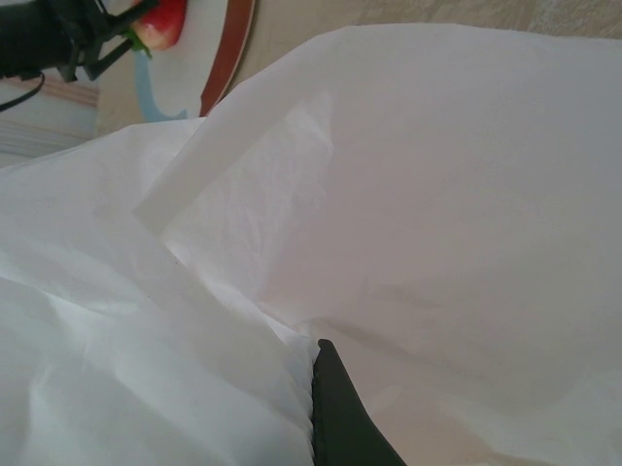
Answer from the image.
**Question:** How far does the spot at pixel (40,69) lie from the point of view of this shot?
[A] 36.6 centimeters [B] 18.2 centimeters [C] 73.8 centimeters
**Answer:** A

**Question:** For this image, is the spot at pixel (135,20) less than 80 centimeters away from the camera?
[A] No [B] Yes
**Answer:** B

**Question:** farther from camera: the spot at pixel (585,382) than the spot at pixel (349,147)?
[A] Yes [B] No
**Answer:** B

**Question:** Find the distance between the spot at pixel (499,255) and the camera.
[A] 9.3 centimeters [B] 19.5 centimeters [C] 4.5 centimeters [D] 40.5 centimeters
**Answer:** B

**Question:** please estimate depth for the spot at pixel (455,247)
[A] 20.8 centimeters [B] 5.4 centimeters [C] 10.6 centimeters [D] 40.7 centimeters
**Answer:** A

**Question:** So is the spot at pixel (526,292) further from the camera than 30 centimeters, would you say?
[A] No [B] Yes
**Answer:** A

